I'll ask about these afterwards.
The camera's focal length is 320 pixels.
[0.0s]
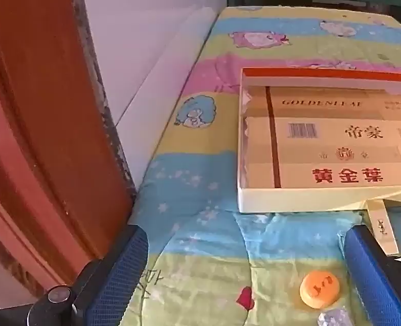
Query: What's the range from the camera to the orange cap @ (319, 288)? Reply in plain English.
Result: The range from the camera to the orange cap @ (319, 288) is 8.3 in.
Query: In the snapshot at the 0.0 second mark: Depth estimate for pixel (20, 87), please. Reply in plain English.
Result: Measured from the camera, pixel (20, 87) is 6.2 in away.
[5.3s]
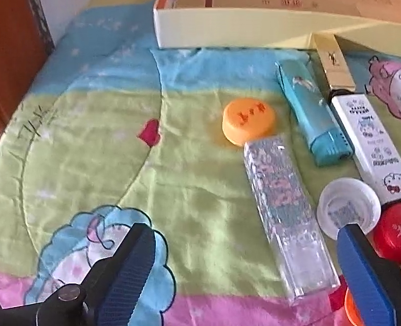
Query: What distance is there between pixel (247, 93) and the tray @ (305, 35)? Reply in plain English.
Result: A string stretched from pixel (247, 93) to the tray @ (305, 35) would measure 2.8 in.
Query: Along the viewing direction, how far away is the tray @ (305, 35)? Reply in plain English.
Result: The camera sees the tray @ (305, 35) at a depth of 8.4 in.
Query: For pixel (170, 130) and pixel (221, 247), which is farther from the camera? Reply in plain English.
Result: Depth comparison of pixel (170, 130) and pixel (221, 247): the farther is pixel (170, 130).
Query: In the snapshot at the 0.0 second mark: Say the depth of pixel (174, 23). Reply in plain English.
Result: The camera's distance to pixel (174, 23) comes out to 16.3 in.
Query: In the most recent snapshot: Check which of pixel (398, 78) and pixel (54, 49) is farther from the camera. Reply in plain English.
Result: For pixel (398, 78) versus pixel (54, 49), the deeper object is pixel (54, 49).
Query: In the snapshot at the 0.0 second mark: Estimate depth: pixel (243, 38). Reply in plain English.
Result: The camera sees pixel (243, 38) at a depth of 23.7 in.
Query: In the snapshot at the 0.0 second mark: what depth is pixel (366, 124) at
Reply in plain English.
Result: The camera's distance to pixel (366, 124) comes out to 13.9 in.
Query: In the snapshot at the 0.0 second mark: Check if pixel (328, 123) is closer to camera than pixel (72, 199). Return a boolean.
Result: False
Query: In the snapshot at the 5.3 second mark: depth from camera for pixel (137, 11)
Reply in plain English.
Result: Pixel (137, 11) lies at roughly 10.6 in from the camera.
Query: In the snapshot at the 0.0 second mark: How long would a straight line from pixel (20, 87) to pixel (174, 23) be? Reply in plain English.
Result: The real-world distance between pixel (20, 87) and pixel (174, 23) is approximately 12.0 in.
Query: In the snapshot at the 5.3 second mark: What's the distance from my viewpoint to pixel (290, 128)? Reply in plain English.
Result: From where the picture was taken, pixel (290, 128) is about 7.1 in away.
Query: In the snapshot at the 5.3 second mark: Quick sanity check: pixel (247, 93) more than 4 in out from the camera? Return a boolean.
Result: True
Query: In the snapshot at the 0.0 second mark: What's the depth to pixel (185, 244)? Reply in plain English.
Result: Relative to the camera, pixel (185, 244) sits at a depth of 10.5 in.
